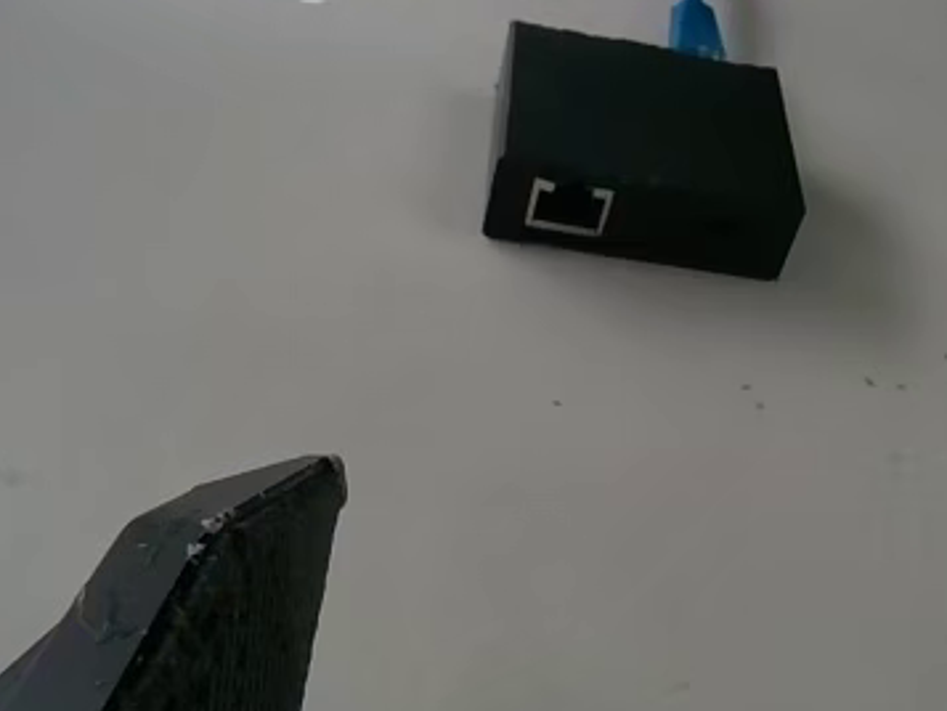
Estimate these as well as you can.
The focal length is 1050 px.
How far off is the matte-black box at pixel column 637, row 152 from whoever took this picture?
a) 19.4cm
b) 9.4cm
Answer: a
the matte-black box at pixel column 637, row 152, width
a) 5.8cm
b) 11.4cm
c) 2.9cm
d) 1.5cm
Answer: a
